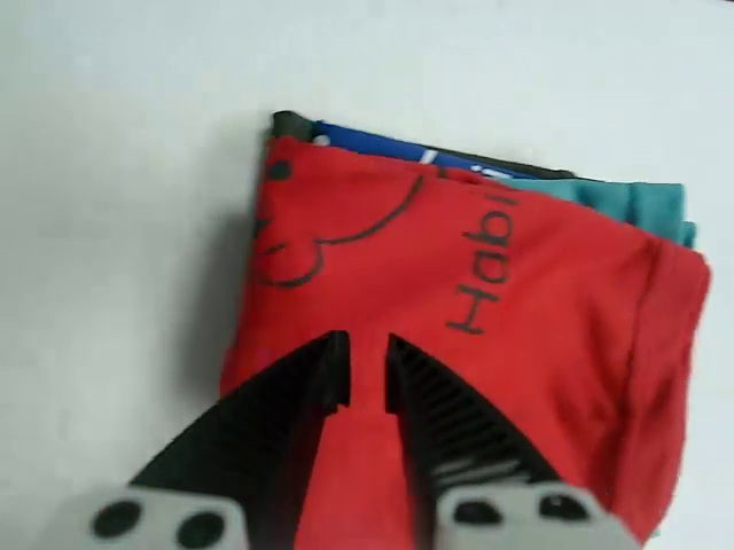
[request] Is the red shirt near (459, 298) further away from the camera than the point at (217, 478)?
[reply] Yes.
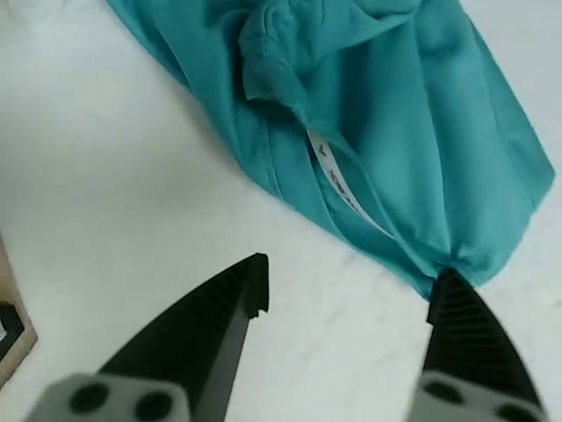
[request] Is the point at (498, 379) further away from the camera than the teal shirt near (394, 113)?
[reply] No.
